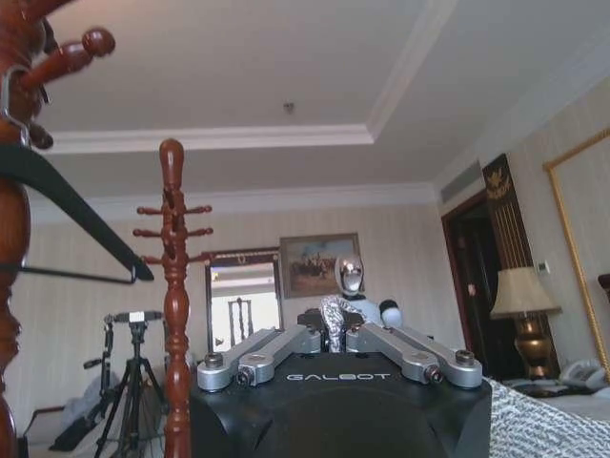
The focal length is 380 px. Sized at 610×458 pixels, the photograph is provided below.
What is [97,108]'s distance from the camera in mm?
2467

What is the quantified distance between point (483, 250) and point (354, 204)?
55.29 inches

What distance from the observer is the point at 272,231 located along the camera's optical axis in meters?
3.801

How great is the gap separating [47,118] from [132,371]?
5.987 ft

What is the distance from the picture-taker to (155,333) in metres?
3.385

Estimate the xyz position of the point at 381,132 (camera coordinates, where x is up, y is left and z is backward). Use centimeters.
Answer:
(80.1, -58.2, -293.5)

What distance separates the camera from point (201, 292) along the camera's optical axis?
3511 millimetres

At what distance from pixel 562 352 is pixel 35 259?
437.1 cm

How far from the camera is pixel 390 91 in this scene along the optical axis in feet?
8.451

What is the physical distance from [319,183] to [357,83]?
55.93 inches

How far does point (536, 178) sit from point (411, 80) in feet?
3.908

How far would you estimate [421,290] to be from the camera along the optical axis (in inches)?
150.65

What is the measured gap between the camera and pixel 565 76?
2371mm

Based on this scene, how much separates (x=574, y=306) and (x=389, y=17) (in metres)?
2.119

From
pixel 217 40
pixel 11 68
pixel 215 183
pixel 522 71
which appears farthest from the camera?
pixel 215 183

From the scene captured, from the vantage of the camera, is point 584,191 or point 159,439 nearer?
point 584,191

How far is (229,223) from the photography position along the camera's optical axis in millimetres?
3767

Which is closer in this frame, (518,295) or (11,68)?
(11,68)

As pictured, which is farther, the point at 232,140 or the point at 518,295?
the point at 232,140

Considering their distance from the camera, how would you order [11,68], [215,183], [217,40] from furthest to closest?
[215,183] → [217,40] → [11,68]

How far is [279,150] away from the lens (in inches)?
119.61

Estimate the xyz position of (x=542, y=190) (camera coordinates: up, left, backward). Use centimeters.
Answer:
(31.1, -165.4, -262.2)

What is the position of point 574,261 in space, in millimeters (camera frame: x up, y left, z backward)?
(-174, -1705, -2383)
